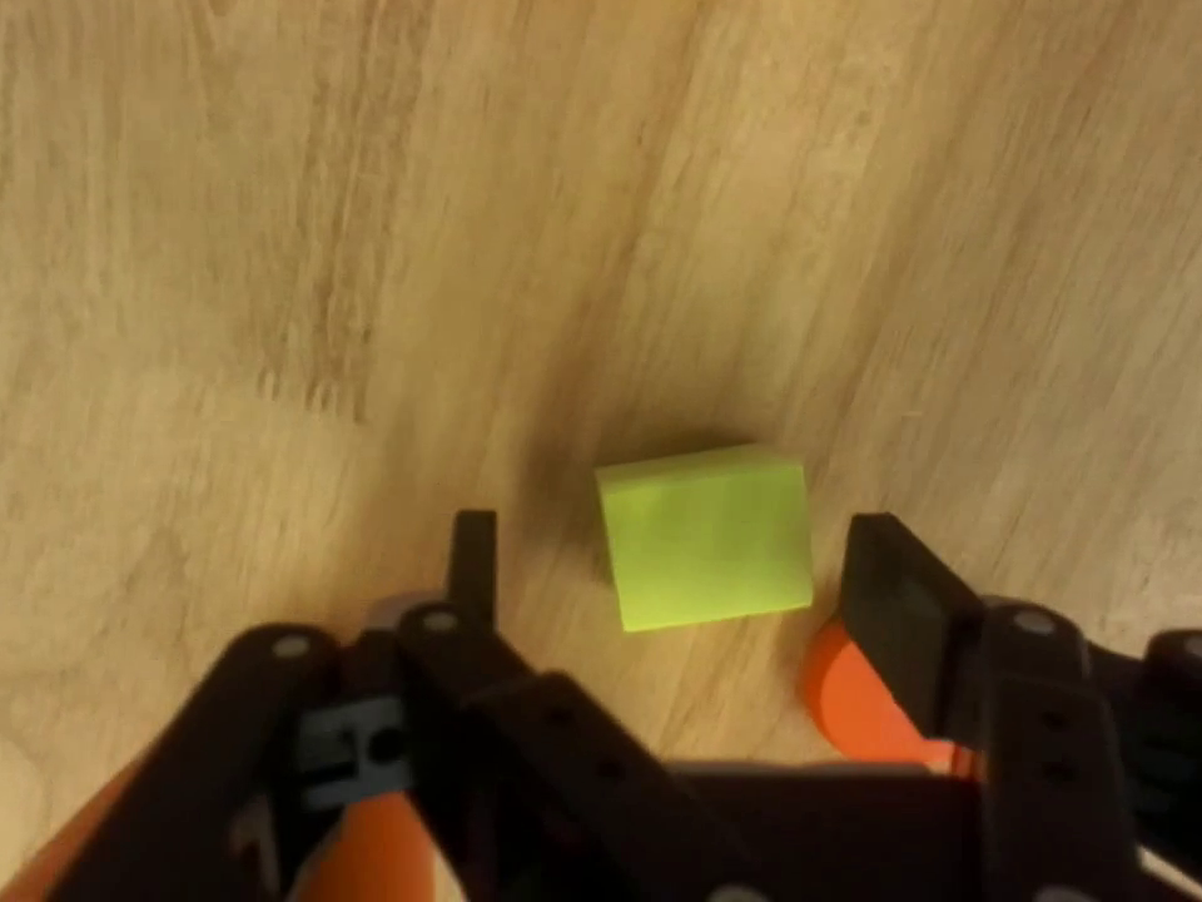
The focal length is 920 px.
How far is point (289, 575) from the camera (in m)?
0.193
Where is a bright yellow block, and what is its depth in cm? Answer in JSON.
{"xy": [704, 511], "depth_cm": 15.6}
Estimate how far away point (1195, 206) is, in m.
0.167
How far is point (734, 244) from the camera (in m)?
0.171
